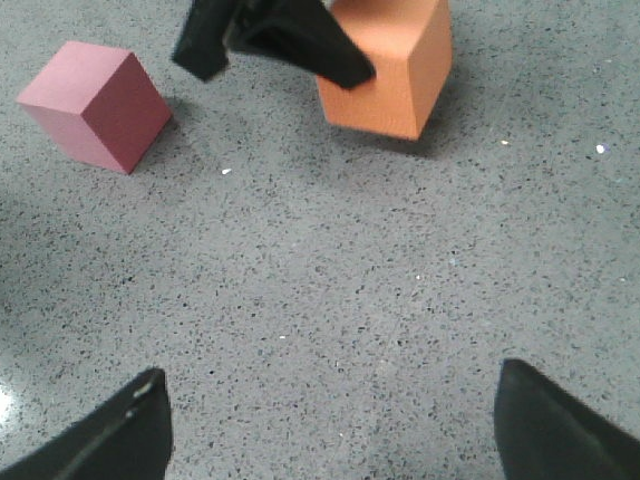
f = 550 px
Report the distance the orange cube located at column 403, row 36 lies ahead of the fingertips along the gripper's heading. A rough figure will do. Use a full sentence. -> The remaining forward travel before the fingers are even with the orange cube located at column 403, row 36 is 199 mm.
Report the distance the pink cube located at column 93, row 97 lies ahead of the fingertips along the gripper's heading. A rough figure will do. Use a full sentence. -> The remaining forward travel before the fingers are even with the pink cube located at column 93, row 97 is 258 mm.
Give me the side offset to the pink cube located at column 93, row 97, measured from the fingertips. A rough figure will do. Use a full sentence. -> The lateral offset of the pink cube located at column 93, row 97 from the gripper fingertips is 153 mm left.
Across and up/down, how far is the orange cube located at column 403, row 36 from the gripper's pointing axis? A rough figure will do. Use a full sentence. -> Aligning the claw with the orange cube located at column 403, row 36 in the end effector's frame takes 32 mm right and 76 mm up.
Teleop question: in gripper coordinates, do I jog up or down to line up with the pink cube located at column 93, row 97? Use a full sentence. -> In gripper coordinates, the vertical direction toward the pink cube located at column 93, row 97 is up.
